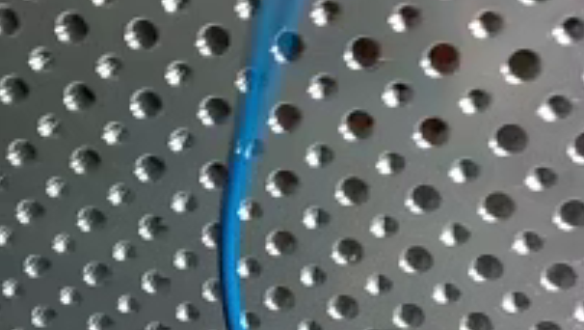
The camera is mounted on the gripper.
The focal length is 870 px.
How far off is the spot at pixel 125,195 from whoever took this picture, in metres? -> 0.266
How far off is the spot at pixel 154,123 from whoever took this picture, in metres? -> 0.251
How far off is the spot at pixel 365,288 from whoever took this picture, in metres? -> 0.262
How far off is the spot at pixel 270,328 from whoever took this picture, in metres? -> 0.275
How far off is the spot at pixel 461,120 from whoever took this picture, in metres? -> 0.236
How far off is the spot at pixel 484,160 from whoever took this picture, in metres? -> 0.240
